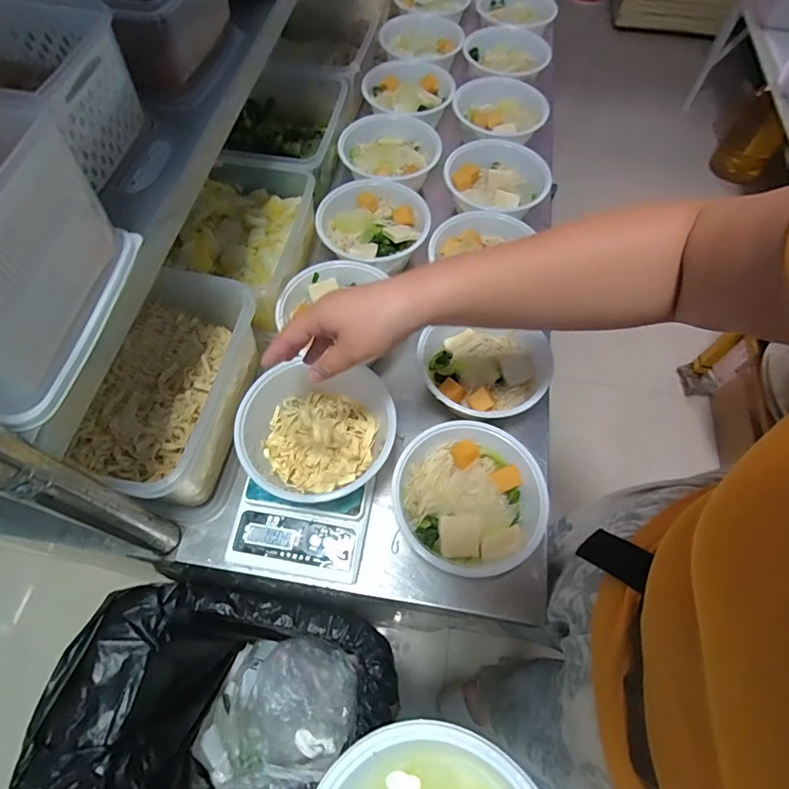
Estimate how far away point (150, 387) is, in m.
0.512
